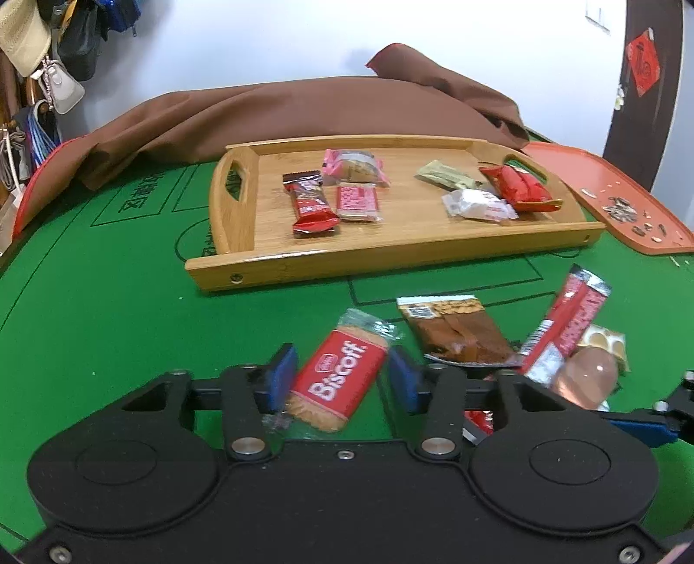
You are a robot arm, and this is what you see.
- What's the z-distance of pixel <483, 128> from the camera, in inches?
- 18 in.
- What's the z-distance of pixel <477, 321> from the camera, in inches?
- 7 in.
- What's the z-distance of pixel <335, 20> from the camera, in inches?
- 28 in.
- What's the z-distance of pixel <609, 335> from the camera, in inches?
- 6 in.
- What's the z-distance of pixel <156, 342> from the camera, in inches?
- 7 in.
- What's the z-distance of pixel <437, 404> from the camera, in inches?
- 3 in.
